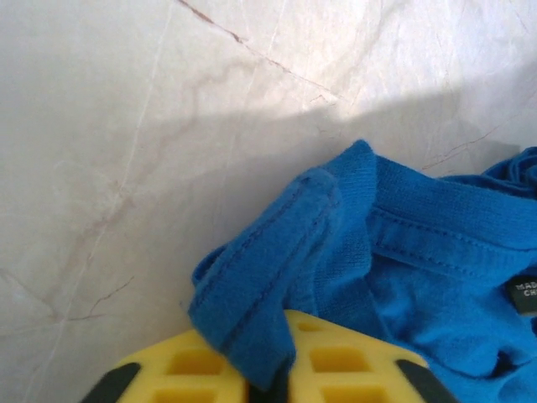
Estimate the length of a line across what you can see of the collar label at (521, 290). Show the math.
Actual size ≈ 1.1 cm
Opposite edges: (521, 276), (521, 313)
Size in the image = 313 − 276 = 37 px
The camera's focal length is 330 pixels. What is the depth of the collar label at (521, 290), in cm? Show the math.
Distance from the camera = focal length × actual size ÷ size in the image = 330 × 1.1 ÷ 37 = 9.8 cm
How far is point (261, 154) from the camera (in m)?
0.082
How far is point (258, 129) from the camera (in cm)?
8.0
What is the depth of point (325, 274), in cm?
8.5
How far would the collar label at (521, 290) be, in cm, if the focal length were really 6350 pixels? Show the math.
Distance from the camera = focal length × actual size ÷ size in the image = 6350 × 1.1 ÷ 37 = 188.8 cm
